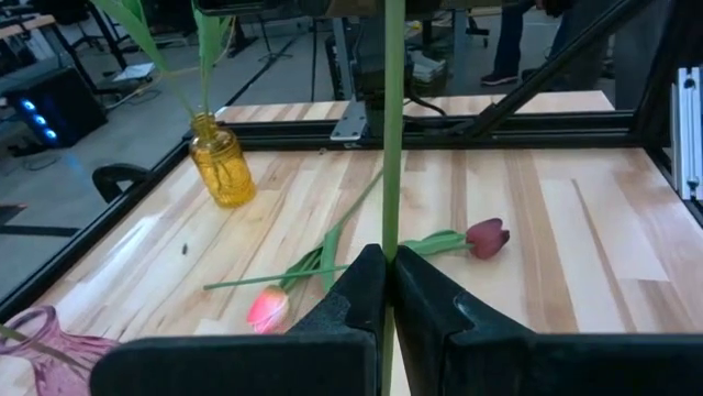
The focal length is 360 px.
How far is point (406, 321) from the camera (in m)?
0.082
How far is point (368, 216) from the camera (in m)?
0.452
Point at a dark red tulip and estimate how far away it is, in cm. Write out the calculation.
Position in the image: (487, 235)
Opposite edges: (480, 222), (496, 253)
Apparent size = sqrt((496 - 480)**2 + (253 - 222)**2) = 35 px
True size ~ 3.5 cm
Depth = focal length * true size / apparent size = 360 * 3.5 / 35 = 36.0 cm
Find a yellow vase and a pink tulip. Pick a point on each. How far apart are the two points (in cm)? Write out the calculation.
Yellow vase: at (215, 150), depth ~ 46.5 cm
Pink tulip: at (267, 312), depth ~ 32.8 cm
Difference across the image ~ 19.8 cm
Depth difference = 46.5 - 32.8 = 13.7 cm
Total distance = sqrt(difference across the image**2 + depth difference**2) = sqrt(19.8**2 + 13.7**2) = 24.1 cm
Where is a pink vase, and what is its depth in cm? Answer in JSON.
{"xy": [59, 377], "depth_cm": 26.0}
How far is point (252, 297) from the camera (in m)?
0.378
